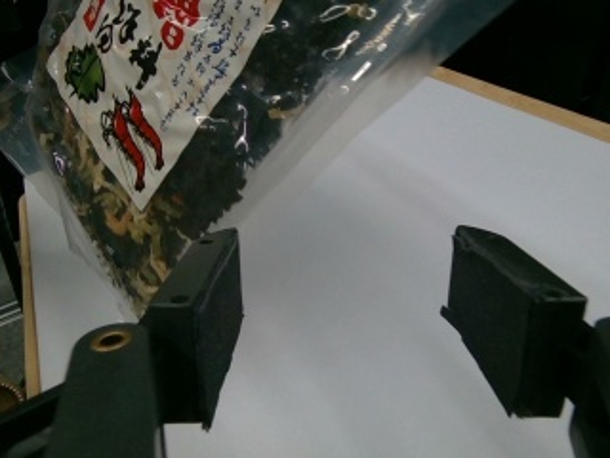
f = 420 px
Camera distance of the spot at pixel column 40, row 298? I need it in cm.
About 31.1 centimetres

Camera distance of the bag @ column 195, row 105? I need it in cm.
About 17.7 centimetres

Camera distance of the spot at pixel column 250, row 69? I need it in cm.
About 16.3 centimetres

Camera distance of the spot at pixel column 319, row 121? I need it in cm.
About 15.6 centimetres

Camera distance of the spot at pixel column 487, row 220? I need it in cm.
About 32.3 centimetres

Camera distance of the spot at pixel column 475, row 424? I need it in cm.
About 20.6 centimetres

